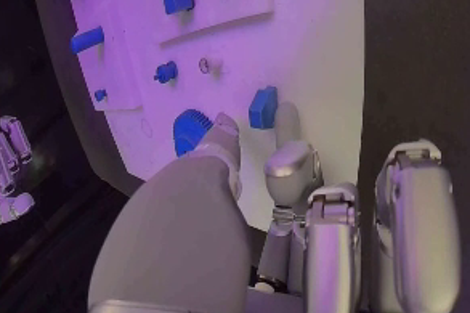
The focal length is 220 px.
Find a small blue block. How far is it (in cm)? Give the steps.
Pixel: (262, 111)
Endpoints: (263, 89), (263, 127)
Apparent size = 127 − 89 = 38 px
True size ≈ 2.3 cm
Depth = focal length × true size / apparent size = 220 × 2.3 / 38 = 13.3 cm
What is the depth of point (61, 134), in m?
0.754
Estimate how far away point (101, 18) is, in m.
0.203
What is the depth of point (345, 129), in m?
0.137
